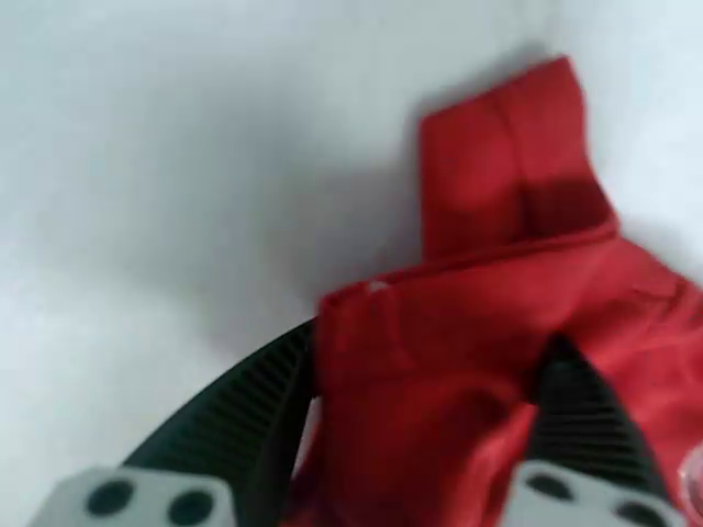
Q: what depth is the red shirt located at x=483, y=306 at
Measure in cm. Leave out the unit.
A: 11.5
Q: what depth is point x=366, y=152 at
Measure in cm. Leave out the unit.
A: 11.8
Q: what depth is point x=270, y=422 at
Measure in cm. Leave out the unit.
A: 9.6
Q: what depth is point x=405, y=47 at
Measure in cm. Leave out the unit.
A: 11.0
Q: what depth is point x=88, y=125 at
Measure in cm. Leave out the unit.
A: 11.3
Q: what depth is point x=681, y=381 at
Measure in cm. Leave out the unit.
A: 13.3
